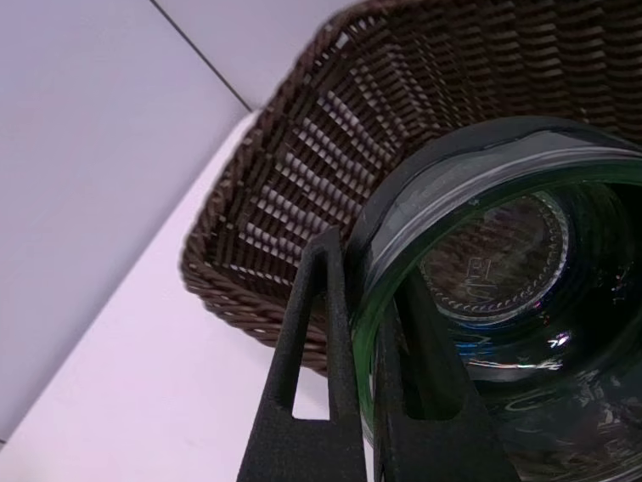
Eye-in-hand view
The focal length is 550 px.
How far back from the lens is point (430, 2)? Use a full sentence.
Point (430, 2) has a depth from the camera of 29.5 centimetres.
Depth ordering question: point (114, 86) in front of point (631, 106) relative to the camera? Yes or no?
No.
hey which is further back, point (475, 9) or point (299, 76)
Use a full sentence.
Measured from the camera, the farther of point (475, 9) and point (299, 76) is point (299, 76).
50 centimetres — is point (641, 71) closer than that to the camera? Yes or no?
Yes.
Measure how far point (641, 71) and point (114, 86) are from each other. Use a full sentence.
A string stretched from point (641, 71) to point (114, 86) would measure 41.1 centimetres.
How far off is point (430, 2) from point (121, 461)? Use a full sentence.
Point (121, 461) and point (430, 2) are 35.3 centimetres apart.
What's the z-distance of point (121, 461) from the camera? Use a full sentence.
The camera sees point (121, 461) at a depth of 37.8 centimetres.
